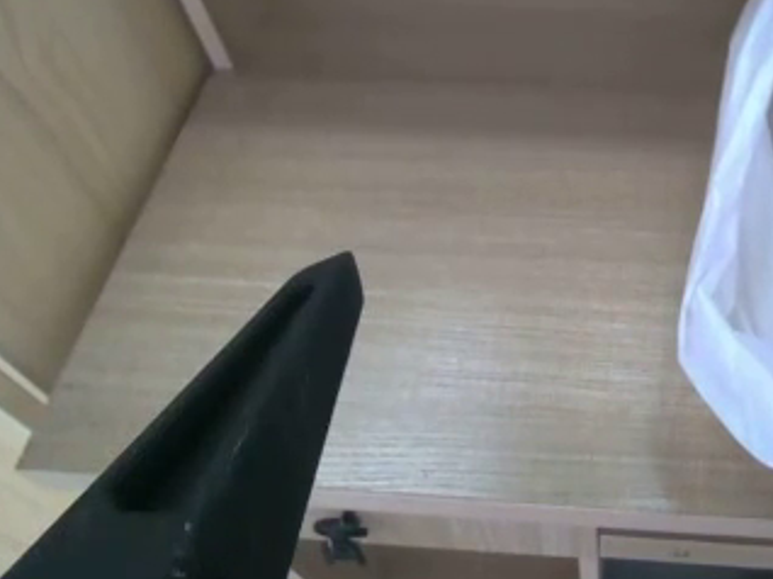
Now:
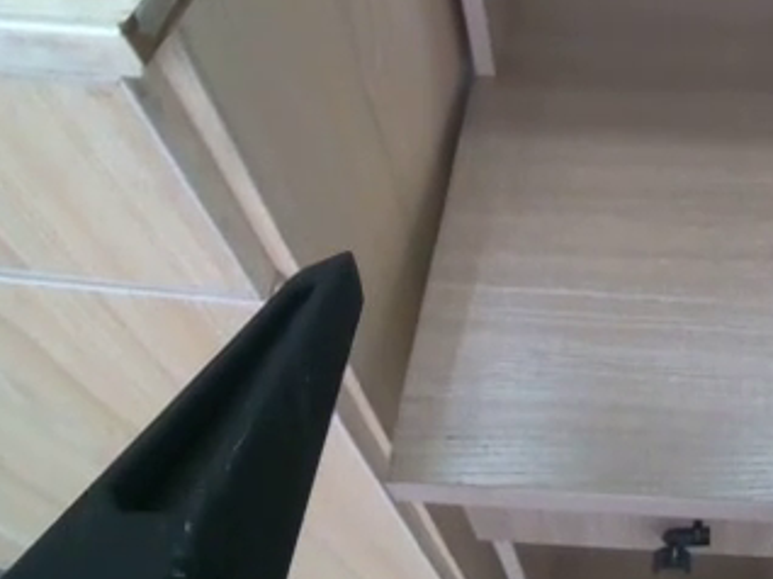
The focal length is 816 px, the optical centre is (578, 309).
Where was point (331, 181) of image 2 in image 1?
out of view
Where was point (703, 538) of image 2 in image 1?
[358, 530]
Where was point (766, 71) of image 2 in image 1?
[504, 67]
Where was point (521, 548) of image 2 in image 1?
hidden
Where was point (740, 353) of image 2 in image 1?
[400, 345]
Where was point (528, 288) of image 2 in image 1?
[209, 278]
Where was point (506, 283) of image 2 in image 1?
[188, 273]
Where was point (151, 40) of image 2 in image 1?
out of view
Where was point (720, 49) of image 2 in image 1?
[464, 45]
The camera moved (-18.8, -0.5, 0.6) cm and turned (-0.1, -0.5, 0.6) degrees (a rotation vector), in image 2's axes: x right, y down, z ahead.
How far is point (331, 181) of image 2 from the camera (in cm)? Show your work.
Match in image 1: out of view, so can't triangulate
Depth by eye ≈ 39.1 cm
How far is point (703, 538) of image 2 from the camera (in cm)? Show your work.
Match in image 1: (358, 530)
Lens distortion: small
Corrected for the turn = (358, 530) rotated by (0.1, 0.5, -0.6) degrees = (368, 530)
Shift in x = 368 - 703 = -335 px
Pixels from centre = 368 - 578 = -210 px
Depth = (focal length × move right - pixels from centre × move ahead) / shift = (816 × (-18.8) - (-210) × 0.6) / (-335) = (-15340.8 - (-126)) / (-335) = -15214.8 / (-335) = 45.4 cm
